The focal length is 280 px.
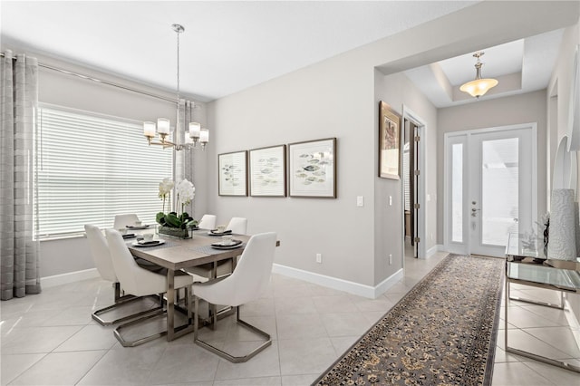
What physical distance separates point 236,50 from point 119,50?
1.38 m

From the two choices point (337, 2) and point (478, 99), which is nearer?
point (337, 2)

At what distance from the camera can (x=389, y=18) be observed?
2701mm

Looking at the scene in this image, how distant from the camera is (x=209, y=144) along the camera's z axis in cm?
519

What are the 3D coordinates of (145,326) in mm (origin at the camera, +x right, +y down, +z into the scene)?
(-1269, 1174, 2480)

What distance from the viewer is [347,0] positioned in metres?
2.46

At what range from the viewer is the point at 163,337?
2285 millimetres

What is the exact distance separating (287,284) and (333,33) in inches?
116

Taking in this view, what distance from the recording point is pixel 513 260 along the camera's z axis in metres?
2.12

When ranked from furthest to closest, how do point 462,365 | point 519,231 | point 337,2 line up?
point 519,231 → point 337,2 → point 462,365

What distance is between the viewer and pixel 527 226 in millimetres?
4535

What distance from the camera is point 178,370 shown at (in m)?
1.88

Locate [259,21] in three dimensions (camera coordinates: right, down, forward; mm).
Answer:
(-295, -1668, 2744)

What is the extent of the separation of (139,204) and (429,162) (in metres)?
4.90

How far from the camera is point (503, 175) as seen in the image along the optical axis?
4.77 meters

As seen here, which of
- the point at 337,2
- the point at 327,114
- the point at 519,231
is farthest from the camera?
the point at 519,231

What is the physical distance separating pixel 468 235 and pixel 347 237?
3.11m

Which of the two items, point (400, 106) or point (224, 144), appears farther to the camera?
point (224, 144)

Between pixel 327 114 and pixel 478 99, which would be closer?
pixel 327 114

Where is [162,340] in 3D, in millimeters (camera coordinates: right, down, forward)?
(-1014, 1173, 2250)

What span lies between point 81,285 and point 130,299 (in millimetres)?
991

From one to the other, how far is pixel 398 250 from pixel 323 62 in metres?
2.63

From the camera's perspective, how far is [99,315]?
2670 mm
